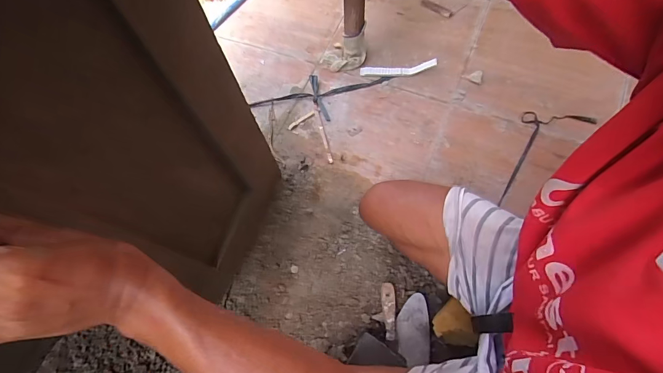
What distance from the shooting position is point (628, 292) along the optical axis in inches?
8.37

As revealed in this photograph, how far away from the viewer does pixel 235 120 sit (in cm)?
58.9

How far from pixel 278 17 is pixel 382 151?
56.0 centimetres

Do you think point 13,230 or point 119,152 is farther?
point 119,152

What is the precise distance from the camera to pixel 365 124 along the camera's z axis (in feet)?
3.03

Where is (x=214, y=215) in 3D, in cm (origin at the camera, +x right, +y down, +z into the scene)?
(-21.1, 5.1, 63.9)

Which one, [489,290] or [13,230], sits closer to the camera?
[13,230]

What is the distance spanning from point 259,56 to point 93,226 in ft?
2.59

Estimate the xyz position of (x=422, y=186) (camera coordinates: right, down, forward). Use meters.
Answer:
(0.166, -0.001, 0.651)

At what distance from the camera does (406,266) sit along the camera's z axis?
72.6 cm

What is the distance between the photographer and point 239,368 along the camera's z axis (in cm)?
26.4

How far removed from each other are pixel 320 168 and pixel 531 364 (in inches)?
26.22

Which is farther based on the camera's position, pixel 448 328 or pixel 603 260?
pixel 448 328

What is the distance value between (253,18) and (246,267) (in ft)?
2.50

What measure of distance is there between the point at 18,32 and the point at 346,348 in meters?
0.62

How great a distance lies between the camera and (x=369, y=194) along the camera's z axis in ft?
2.18

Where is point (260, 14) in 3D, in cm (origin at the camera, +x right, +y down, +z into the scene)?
(-22.0, -53.3, 110.3)

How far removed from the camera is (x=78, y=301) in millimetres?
246

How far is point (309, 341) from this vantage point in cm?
65.8

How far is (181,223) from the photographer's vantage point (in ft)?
1.82

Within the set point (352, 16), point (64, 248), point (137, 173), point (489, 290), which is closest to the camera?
point (64, 248)

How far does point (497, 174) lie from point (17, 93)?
34.01 inches

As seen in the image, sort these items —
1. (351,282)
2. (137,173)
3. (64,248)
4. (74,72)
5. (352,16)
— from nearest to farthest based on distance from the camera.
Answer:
(64,248) → (74,72) → (137,173) → (351,282) → (352,16)
